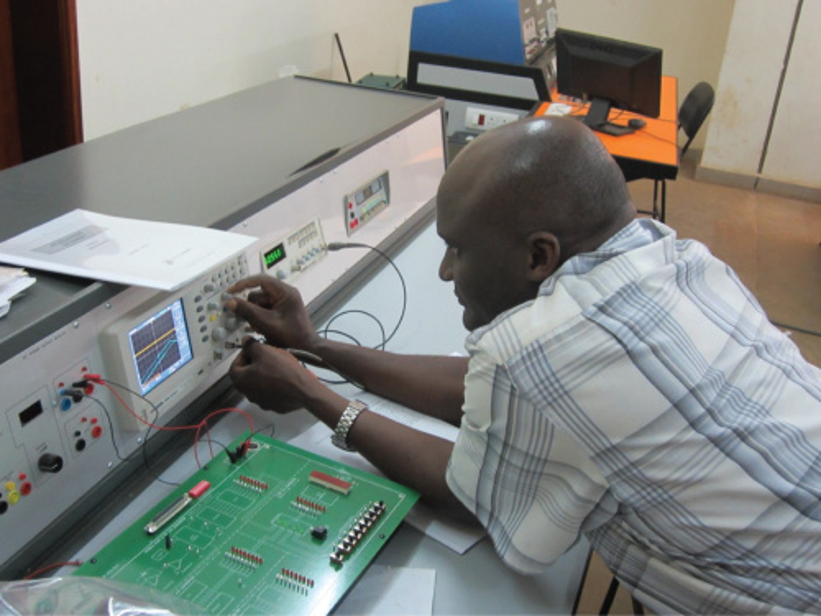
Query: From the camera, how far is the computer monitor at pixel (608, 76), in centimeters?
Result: About 331.4 cm
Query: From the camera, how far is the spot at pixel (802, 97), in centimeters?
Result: About 449.7 cm
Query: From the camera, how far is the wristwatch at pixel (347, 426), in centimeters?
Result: About 150.8 cm
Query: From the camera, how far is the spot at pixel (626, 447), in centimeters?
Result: About 124.4 cm
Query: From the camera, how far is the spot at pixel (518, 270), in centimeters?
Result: About 134.1 cm
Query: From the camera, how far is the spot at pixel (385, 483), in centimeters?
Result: About 145.6 cm
